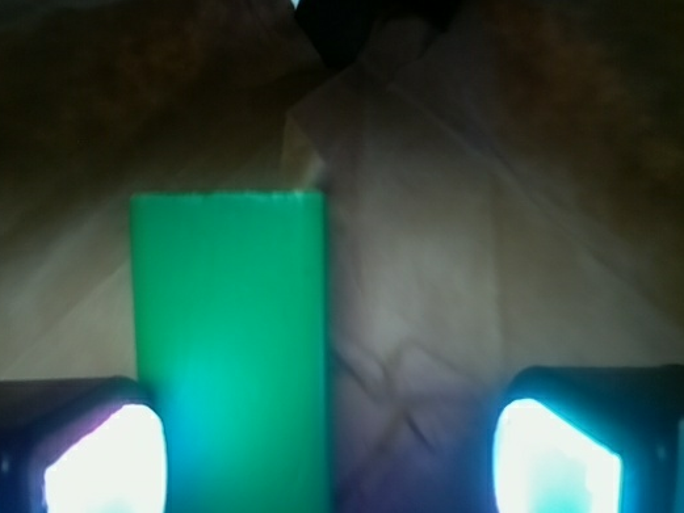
The surface at (96,277) — depth in m?
0.087

Does the surface at (577,249) lie farther from the camera than the surface at (230,332)? Reply YES or NO.
YES.

the depth at the surface at (582,339) in m?
0.090

